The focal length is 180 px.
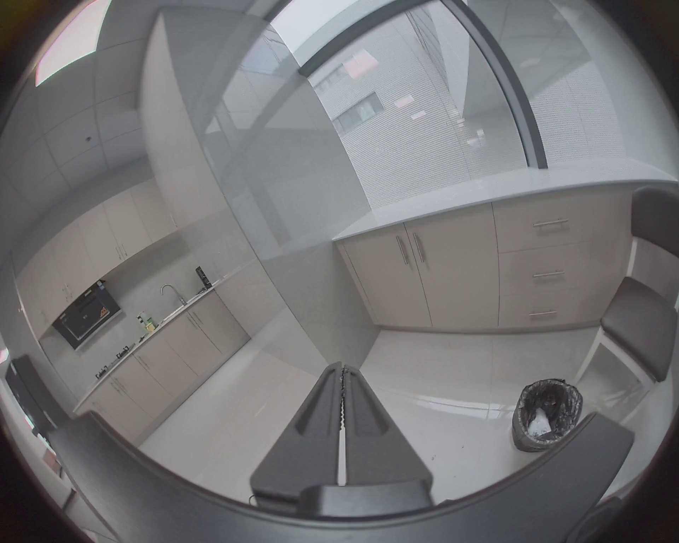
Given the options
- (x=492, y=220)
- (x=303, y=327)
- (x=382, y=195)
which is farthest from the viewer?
(x=382, y=195)

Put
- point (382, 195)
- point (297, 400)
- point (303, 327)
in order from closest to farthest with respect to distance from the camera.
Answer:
point (303, 327)
point (297, 400)
point (382, 195)

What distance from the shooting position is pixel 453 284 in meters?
0.796

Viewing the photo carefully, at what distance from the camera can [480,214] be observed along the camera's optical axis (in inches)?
22.71

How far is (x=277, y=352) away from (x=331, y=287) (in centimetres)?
87.3

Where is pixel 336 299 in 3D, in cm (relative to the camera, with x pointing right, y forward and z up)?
(-1.8, 101.4, -15.4)

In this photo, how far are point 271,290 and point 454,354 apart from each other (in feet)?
3.419

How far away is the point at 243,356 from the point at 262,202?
180.6 centimetres

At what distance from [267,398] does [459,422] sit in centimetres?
124.6

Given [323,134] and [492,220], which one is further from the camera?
[323,134]

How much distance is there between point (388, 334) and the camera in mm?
1277

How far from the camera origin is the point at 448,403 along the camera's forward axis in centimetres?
67.3

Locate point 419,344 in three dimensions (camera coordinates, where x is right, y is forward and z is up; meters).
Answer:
(0.516, 1.070, -0.471)

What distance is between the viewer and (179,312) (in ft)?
4.954

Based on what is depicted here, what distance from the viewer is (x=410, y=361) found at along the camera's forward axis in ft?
3.271

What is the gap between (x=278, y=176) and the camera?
2.556ft

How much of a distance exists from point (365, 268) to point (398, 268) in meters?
0.195

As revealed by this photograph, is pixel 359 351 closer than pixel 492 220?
No

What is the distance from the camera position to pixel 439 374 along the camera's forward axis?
835 millimetres

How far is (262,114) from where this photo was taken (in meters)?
0.700

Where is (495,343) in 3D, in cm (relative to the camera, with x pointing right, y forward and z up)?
(88.4, 79.3, -40.5)

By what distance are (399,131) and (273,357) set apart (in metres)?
2.099

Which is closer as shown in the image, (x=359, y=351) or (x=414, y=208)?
(x=414, y=208)
